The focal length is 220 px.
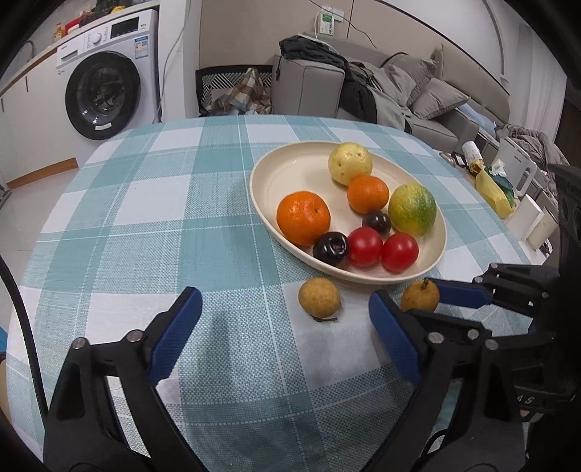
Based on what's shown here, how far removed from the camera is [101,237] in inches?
5.70

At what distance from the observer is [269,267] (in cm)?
15.4

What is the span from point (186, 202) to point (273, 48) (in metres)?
1.683

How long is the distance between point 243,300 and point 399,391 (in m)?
0.119

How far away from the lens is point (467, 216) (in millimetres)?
245

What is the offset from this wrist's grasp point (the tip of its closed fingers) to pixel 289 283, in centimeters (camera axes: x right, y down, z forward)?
(0.4, 0.1, 1.7)

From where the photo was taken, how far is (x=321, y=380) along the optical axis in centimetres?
10.5

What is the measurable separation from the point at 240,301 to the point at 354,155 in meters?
0.161

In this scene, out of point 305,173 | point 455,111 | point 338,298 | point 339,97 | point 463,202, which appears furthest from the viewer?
point 455,111

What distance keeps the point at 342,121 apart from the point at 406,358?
452mm

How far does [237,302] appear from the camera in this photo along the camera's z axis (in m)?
0.132

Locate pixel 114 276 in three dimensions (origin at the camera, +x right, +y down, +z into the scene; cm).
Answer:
(-12.3, 3.4, 12.5)

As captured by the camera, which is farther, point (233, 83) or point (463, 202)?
point (233, 83)

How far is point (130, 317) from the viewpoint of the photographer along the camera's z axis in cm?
10.9

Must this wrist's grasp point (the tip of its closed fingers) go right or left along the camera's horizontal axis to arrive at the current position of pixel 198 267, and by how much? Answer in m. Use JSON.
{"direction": "left", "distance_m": 0.059}

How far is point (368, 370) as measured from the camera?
109 mm

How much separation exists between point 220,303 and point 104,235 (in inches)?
4.87

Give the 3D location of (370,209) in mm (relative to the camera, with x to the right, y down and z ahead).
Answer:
(73, -17, 179)

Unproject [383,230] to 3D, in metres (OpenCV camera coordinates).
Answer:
(0.079, 0.001, 0.165)

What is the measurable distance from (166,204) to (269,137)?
0.182 metres

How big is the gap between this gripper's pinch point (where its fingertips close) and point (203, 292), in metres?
0.052

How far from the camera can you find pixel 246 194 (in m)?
0.206

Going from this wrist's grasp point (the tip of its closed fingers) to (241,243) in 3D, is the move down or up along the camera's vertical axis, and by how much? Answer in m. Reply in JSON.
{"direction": "up", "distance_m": 0.024}

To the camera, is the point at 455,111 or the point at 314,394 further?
the point at 455,111

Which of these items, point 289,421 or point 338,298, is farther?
point 338,298

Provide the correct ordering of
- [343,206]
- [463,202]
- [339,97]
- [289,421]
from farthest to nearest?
[339,97], [463,202], [343,206], [289,421]

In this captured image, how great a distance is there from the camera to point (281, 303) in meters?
0.137
